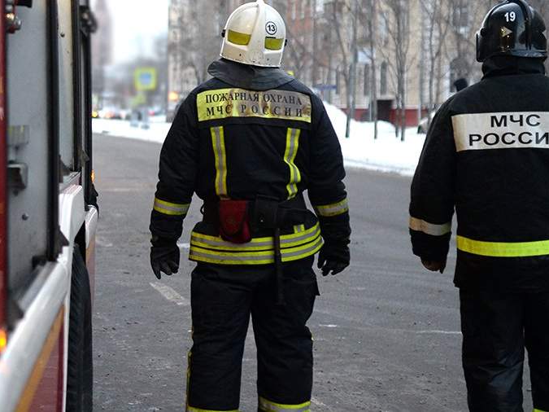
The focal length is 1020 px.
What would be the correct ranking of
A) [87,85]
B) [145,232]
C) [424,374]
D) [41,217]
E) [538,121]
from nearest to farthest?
[41,217], [538,121], [87,85], [424,374], [145,232]

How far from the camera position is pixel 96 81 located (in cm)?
309

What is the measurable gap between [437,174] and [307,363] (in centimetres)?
86

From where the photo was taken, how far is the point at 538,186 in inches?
140

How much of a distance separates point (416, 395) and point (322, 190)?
1.76 m

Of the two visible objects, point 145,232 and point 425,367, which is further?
point 145,232

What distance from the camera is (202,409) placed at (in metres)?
3.80

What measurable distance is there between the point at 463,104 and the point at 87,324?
64.0 inches

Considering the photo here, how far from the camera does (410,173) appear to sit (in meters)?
23.0

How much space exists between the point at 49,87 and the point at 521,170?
1.75 metres

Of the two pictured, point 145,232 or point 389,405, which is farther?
point 145,232

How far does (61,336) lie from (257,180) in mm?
1214

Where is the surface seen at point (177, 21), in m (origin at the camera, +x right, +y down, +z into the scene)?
(-0.40, -0.76, 4.24)

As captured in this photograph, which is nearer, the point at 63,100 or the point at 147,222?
the point at 63,100

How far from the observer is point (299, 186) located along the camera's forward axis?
3.87m

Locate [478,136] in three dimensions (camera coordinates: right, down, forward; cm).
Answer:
(72, -24, 360)

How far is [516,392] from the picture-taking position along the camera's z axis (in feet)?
12.0

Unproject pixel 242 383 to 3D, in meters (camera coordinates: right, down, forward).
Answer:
(-0.17, 0.93, 5.40)

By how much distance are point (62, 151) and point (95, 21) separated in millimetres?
1298

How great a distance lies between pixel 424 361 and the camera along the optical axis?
5.95 m

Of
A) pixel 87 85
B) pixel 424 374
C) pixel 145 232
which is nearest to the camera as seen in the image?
pixel 87 85

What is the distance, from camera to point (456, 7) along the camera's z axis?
109 feet

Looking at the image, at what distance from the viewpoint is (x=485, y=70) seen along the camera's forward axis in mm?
3738
